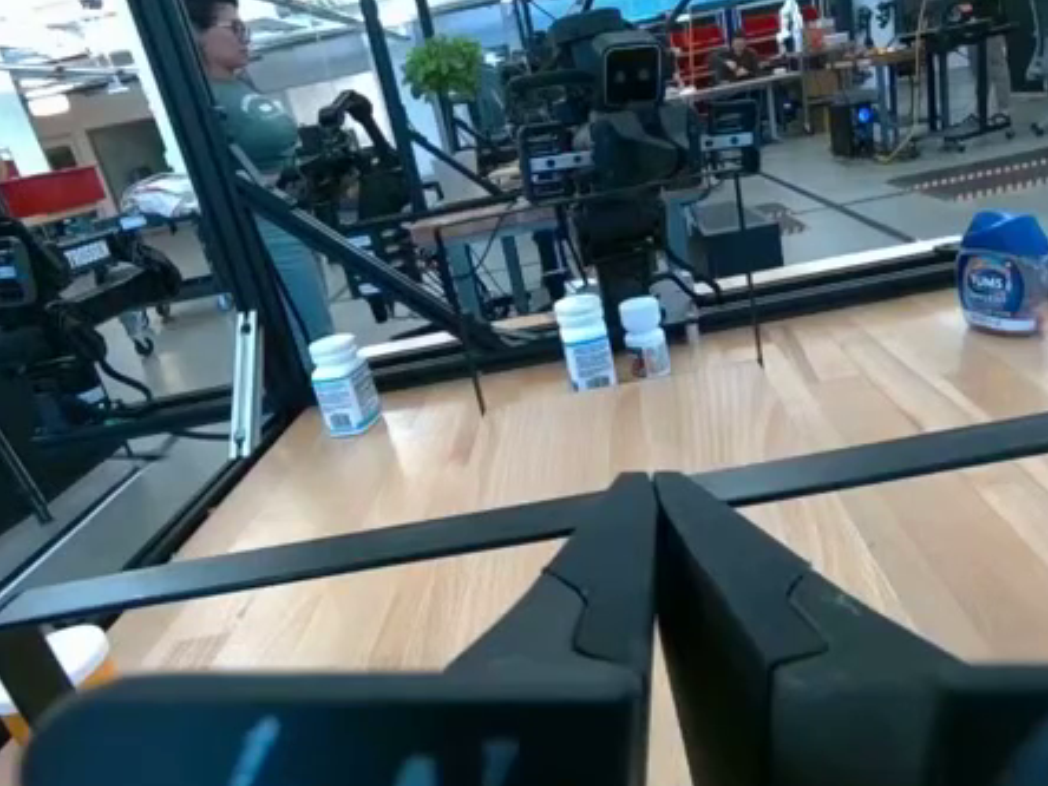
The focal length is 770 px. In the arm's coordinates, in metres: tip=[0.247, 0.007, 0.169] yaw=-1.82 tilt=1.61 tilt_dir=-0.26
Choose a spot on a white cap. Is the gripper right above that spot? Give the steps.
White cap: at (79, 645)
Where the gripper would land: below the picture
Offset right in the picture ≈ -0.265 m
Offset up in the picture ≈ 0.183 m
Picture right, in the arm's axes = (cos(yaw), sin(yaw)) = (cos(-1.82), sin(-1.82)) = (-0.247, -0.969)
Picture up, in the arm's axes = (-sin(yaw), cos(yaw)) = (0.969, -0.247)
Move = offset right * picture right + offset up * picture up = -0.265 * (-0.247, -0.969) + 0.183 * (0.969, -0.247) = (0.243, 0.212) m
Goal = tip + move = (0.247, 0.007) + (0.243, 0.212) = (0.490, 0.219) m
Distance to move = sqrt(0.243^2 + 0.212^2) = 0.322 m
Lined up (within 0.02 m)? 0.322 >= 0.02, so no
